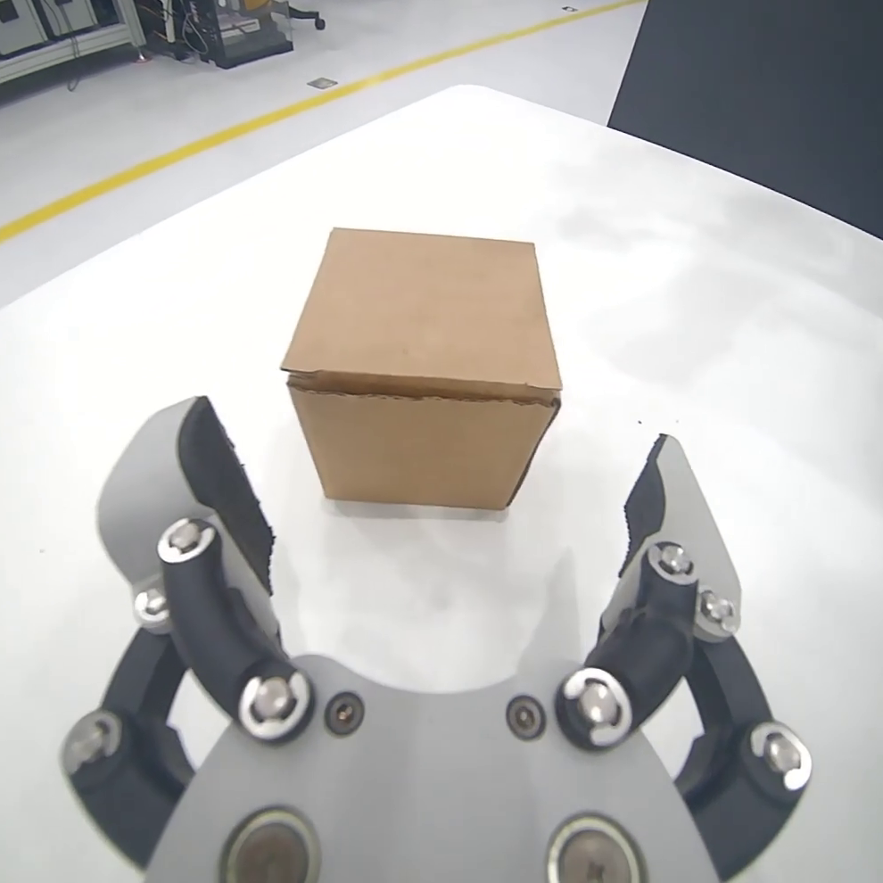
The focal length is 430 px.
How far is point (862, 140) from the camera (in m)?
0.66
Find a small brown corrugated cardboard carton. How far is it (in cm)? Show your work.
Position in the image: (423, 381)
Edge pixels: (285, 360), (560, 379)
Apparent size = √((560 - 285)² + (379 - 360)²) = 276 px
Actual size ≈ 8.0 cm
Depth = focal length × actual size / apparent size = 430 × 8.0 / 276 = 12.5 cm
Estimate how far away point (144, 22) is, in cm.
219.3
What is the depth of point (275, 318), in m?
0.25
